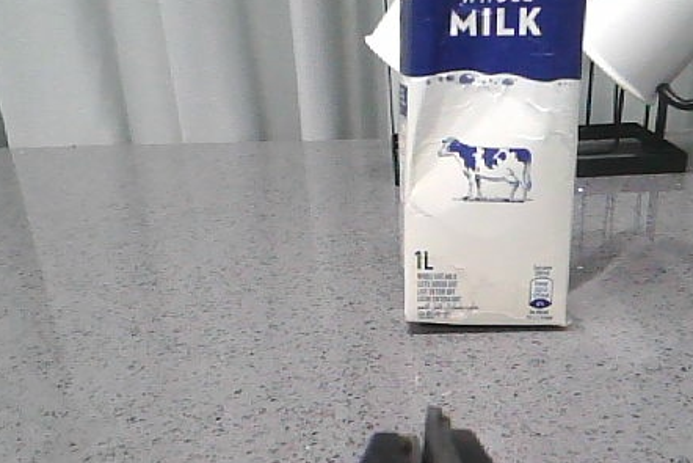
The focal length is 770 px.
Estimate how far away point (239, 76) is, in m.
0.753
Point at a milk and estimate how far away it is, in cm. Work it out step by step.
Location: (491, 35)
Endpoints: (400, 143), (575, 146)
Apparent size = sqrt((575 - 400)^2 + (146 - 143)^2) = 175 px
Real size: about 7.3 cm
Distance from the camera = focal length * real size / apparent size = 770 * 7.3 / 175 = 32.1 cm
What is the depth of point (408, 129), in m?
0.320
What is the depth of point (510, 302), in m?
0.350
